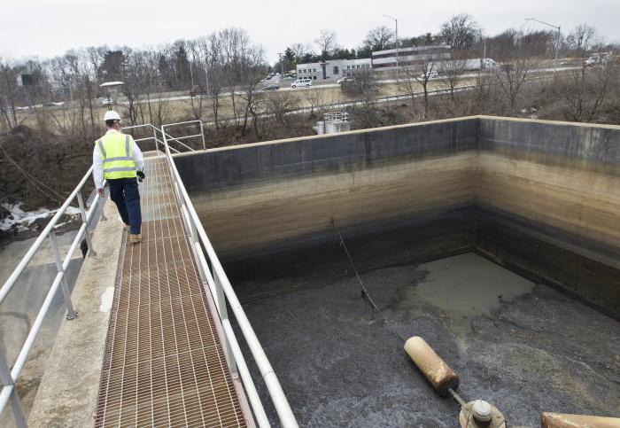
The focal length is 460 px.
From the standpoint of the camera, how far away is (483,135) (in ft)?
44.5

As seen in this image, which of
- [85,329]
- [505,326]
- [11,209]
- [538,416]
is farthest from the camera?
[11,209]

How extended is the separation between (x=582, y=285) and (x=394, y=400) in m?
5.93

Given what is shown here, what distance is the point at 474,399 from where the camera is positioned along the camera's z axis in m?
7.86

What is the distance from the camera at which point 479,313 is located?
1042 centimetres

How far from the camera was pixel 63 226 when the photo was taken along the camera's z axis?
60.2 ft

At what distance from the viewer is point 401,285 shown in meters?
12.0

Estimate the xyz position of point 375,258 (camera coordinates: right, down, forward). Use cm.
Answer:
(188, 126, 1327)

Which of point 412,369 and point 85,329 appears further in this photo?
point 412,369

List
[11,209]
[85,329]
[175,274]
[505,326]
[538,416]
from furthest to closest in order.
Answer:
[11,209], [505,326], [538,416], [175,274], [85,329]

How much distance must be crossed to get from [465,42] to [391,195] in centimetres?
5719

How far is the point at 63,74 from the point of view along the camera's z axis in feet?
125

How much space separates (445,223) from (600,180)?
446 centimetres

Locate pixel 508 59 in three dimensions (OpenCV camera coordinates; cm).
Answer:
(1191, -923, 2784)

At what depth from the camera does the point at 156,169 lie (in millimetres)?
9992

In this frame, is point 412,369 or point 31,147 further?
point 31,147

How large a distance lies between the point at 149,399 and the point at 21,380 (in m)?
8.23

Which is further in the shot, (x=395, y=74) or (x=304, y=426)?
(x=395, y=74)

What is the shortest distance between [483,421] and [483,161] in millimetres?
9468

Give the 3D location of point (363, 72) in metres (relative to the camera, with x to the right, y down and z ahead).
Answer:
(3.91, -10.35, 33.94)

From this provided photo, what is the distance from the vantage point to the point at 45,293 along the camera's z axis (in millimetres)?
13312

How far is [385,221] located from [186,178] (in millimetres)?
5708

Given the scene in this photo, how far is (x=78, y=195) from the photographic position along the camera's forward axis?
5.65 meters
